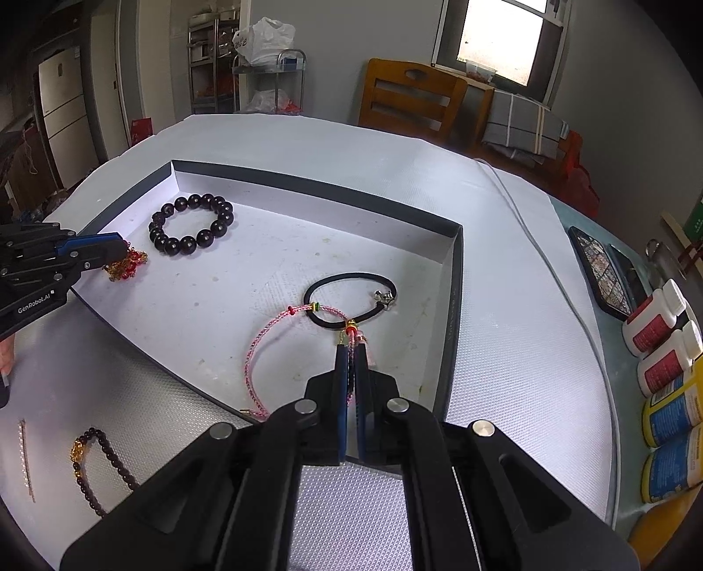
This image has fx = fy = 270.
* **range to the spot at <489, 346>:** 0.167m
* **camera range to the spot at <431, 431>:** 0.065m
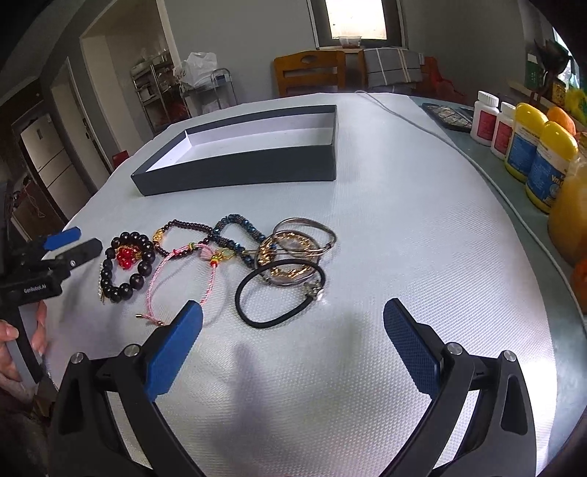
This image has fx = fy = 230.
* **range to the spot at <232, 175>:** 0.244m
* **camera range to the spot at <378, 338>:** 0.116m
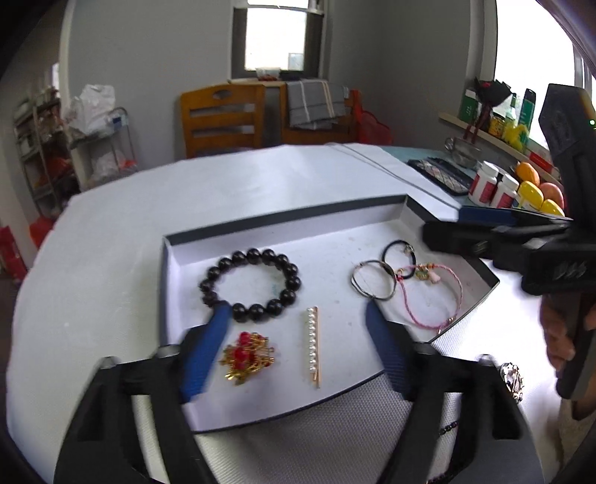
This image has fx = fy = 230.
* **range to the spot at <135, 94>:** 0.694m
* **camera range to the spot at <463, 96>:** 0.629m
